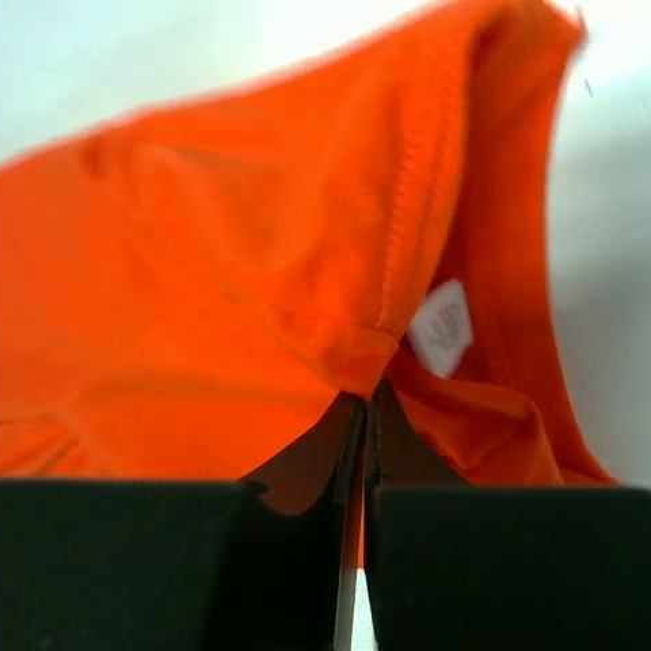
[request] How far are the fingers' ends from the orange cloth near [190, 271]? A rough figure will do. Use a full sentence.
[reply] The Euclidean distance from the gripper fingertips to the orange cloth is 10 centimetres.
